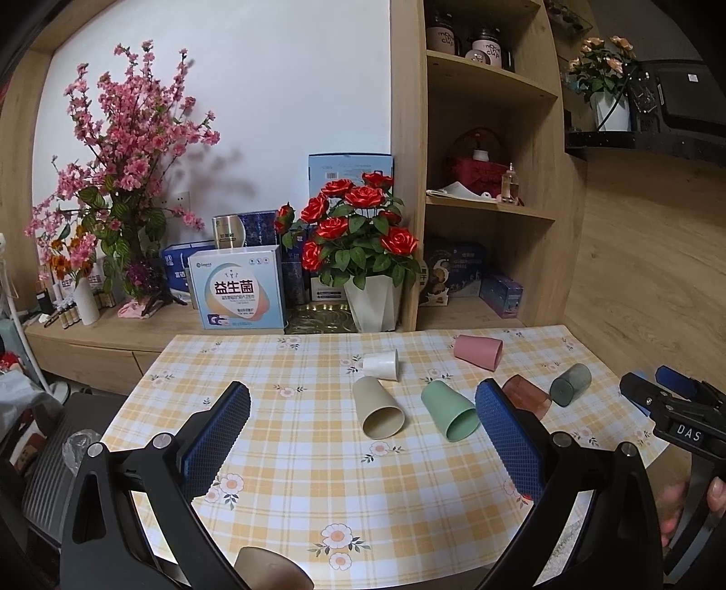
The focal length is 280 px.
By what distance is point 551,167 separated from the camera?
23.66 inches

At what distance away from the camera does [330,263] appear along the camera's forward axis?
632 mm

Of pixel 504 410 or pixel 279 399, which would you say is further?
pixel 279 399

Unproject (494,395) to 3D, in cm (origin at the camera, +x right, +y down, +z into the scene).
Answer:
(5.2, 3.7, 9.6)

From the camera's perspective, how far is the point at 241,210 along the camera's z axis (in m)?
0.926

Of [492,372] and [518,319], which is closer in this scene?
[492,372]

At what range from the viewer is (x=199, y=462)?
0.065 meters

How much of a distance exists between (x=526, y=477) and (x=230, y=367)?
63.0 cm

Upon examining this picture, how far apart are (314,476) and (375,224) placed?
0.472m

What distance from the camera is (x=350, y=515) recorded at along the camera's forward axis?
291mm

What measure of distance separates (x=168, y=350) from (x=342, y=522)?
2.040ft

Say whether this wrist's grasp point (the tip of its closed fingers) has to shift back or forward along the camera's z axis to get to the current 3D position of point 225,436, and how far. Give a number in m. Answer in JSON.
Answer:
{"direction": "back", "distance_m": 0.046}

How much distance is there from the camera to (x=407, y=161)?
25.80 inches

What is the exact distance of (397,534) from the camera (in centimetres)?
26.4

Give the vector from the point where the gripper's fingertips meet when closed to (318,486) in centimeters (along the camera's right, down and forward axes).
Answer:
(-6.1, 23.0, 20.3)

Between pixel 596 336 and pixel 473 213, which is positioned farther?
pixel 473 213

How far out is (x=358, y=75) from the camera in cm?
74.6

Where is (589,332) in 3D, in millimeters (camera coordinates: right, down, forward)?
(690, 93, 631)

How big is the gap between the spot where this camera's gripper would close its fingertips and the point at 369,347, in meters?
0.548

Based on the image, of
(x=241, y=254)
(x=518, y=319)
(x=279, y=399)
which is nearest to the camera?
(x=279, y=399)

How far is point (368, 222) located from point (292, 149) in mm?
523

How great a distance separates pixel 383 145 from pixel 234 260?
0.623 metres

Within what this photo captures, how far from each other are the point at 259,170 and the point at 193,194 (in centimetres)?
28.5

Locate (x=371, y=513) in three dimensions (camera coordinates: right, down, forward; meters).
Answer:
(0.015, 0.283, 0.295)

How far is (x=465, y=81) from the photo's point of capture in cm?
57.0

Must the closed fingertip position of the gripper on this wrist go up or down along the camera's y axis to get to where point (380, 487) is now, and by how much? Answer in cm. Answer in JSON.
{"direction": "down", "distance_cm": 23.0}

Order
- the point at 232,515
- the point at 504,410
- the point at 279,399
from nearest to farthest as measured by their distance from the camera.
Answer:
the point at 504,410 → the point at 232,515 → the point at 279,399
